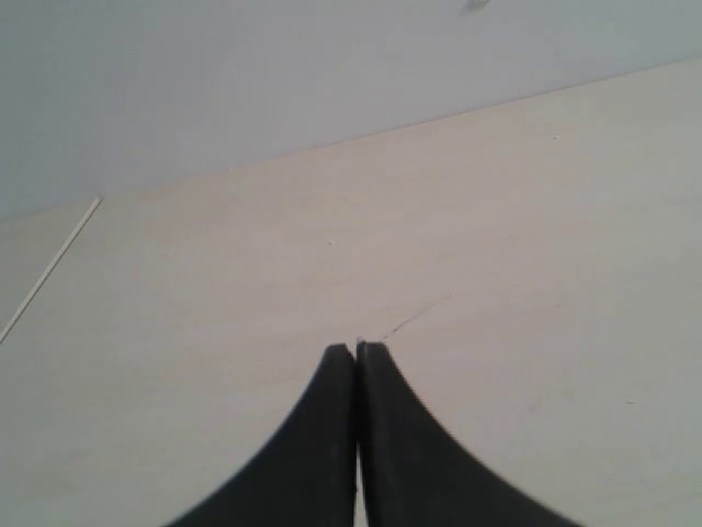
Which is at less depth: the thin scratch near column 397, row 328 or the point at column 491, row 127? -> The thin scratch near column 397, row 328
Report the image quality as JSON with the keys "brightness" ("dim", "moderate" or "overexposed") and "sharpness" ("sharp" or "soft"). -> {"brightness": "moderate", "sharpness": "soft"}
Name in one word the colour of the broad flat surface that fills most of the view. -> Beige
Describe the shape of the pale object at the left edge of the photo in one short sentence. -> It is long, thin and straight, like a strip or rod.
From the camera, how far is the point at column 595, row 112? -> 594 mm
